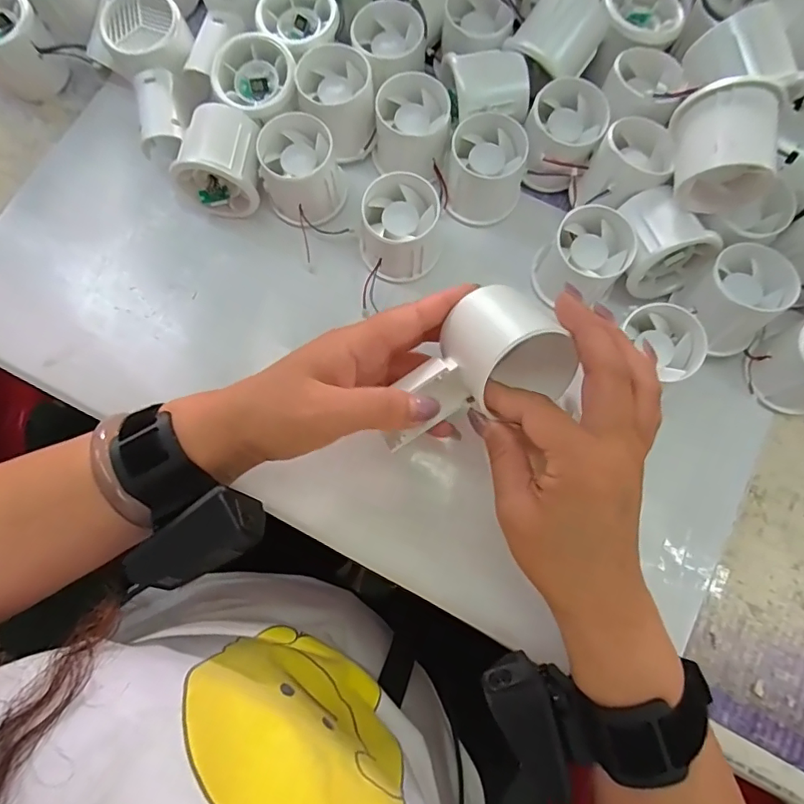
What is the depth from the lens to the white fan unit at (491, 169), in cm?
34.9
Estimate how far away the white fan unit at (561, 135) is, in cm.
35.1
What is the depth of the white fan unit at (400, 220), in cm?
33.9
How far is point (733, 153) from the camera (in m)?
0.269
